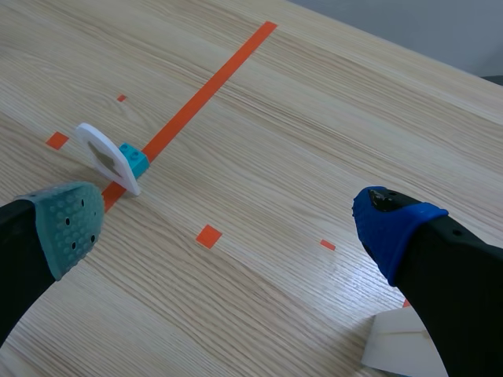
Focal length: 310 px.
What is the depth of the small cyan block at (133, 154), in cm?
34.1
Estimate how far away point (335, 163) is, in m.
0.35
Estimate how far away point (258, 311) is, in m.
0.28
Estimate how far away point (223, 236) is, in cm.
31.0
